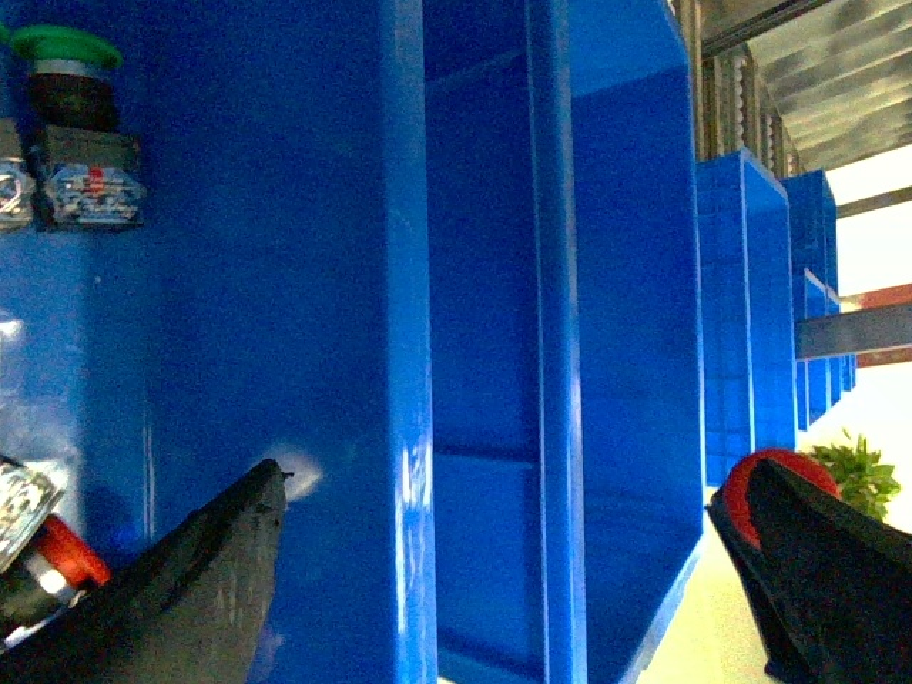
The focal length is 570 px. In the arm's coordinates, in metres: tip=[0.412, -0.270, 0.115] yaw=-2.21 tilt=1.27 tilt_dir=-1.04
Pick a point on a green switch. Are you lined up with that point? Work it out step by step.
Green switch: at (64, 49)
Where the gripper would land if it went straight down: (33, 580)
Gap right in the image ≈ -0.076 m (as if seen from straight overhead; perspective puts the point's pixel right of the landing spot)
Gap up in the image ≈ 0.173 m
Image right, in the arm's axes = (cos(yaw), sin(yaw)) = (cos(-2.21), sin(-2.21)) = (-0.597, -0.803)
Image up, in the arm's axes = (-sin(yaw), cos(yaw)) = (0.803, -0.597)
Move = gap right × image right + gap up × image up = -0.076 × (-0.597, -0.803) + 0.173 × (0.803, -0.597) = (0.184, -0.042) m
Target = tip + move = (0.412, -0.270) + (0.184, -0.042) = (0.596, -0.312) m
Length of the move = √(0.184² + (-0.042)²) = 0.189 m
Lined up (within 0.02 m)? 0.189 ≥ 0.02, so no
